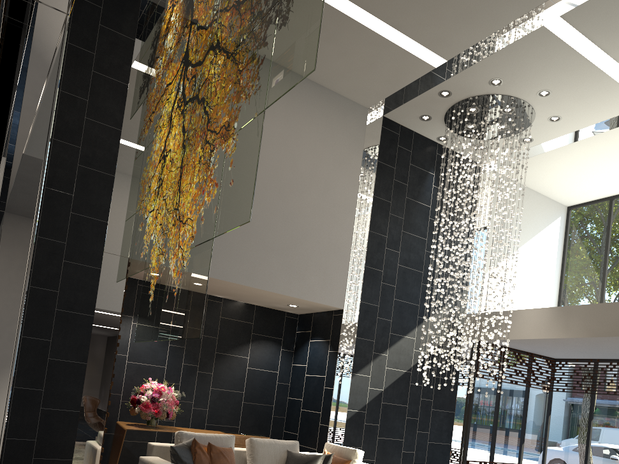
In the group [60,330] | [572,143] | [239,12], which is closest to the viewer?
[239,12]

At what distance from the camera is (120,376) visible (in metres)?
7.54

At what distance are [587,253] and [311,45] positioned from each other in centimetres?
1003

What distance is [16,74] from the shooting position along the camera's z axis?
2294 millimetres

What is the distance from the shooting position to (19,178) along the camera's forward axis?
7.26ft

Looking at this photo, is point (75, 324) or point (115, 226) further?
point (115, 226)

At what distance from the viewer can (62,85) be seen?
6.71 meters

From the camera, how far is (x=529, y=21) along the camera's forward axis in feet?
23.0

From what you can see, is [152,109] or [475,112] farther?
[475,112]

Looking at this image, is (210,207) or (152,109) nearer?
(210,207)

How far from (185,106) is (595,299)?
9193 mm

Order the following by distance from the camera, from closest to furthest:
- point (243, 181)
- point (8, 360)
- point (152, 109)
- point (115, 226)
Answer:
point (8, 360) → point (243, 181) → point (152, 109) → point (115, 226)

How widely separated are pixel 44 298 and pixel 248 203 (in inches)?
168

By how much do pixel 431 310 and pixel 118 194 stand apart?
15.8 ft

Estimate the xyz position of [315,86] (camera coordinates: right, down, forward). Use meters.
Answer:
(0.08, -2.03, 8.68)

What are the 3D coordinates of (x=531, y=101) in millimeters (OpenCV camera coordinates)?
(3116, -1774, 8425)

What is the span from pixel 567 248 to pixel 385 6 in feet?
22.2

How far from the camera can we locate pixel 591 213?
36.8ft

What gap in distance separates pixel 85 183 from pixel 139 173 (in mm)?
1917

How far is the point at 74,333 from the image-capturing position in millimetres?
6163

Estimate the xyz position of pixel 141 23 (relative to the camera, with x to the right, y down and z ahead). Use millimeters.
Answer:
(-2027, -2423, 7384)

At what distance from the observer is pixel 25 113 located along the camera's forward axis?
2281 mm

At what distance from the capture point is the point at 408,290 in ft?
29.6
